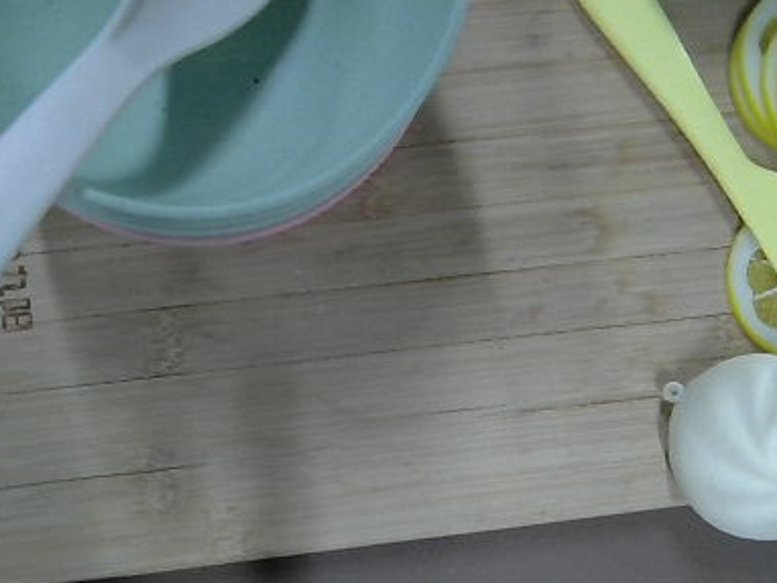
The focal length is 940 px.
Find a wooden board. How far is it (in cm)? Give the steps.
Pixel: (438, 360)
Edges: (13, 280), (719, 192)
Span in pixels = √((719 − 13)² + (280 − 192)²) = 711 px
True span ≈ 24.0 cm
Distance from the camera = focal length × true span ÷ span in pixels = 940 × 24.0 ÷ 711 = 31.7 cm
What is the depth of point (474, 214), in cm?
31.9
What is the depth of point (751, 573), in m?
0.328
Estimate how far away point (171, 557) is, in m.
0.314
